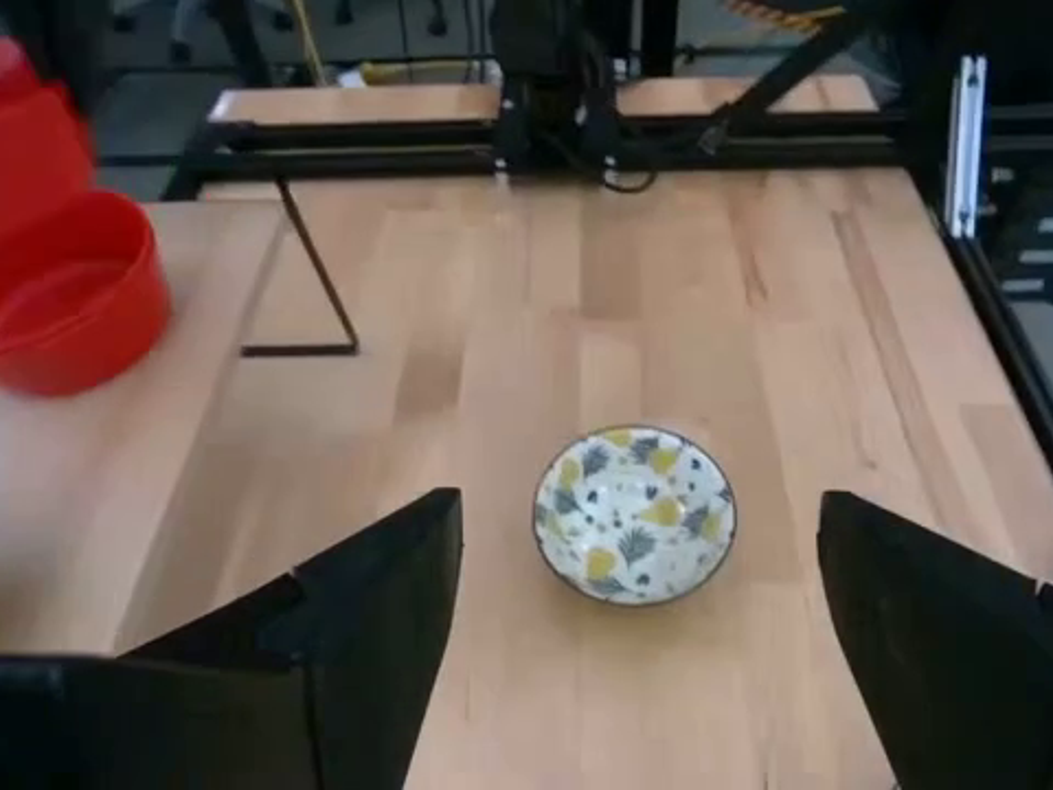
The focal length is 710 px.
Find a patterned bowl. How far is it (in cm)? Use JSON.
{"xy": [637, 503], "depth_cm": 47.3}
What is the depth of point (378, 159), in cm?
72.8
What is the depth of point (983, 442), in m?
0.514
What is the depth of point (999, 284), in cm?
61.4
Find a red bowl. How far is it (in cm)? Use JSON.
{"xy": [36, 306], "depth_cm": 38.7}
